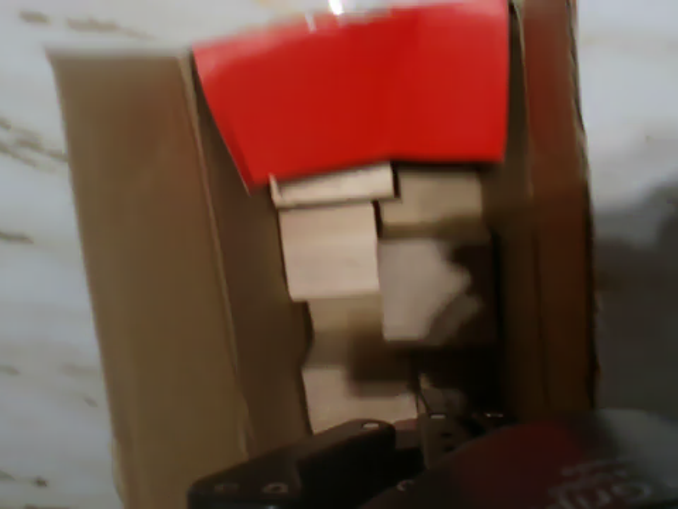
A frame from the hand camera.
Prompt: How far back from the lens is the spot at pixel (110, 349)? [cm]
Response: 20.8 cm

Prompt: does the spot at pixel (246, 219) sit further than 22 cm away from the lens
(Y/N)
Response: Y

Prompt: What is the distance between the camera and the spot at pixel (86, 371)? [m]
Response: 0.423 m

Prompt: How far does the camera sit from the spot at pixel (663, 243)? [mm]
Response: 371 mm

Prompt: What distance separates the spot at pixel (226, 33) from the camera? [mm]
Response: 370 mm

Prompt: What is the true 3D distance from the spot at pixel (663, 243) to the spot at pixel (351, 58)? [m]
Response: 0.235 m

